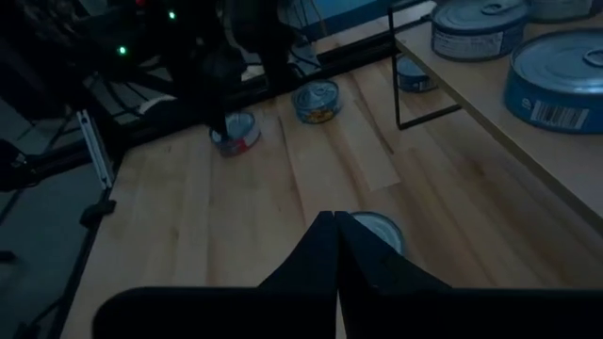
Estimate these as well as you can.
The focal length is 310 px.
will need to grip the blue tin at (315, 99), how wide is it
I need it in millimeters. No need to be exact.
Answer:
78
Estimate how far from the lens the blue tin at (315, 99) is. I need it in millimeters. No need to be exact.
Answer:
529
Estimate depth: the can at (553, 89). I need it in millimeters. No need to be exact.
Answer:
199
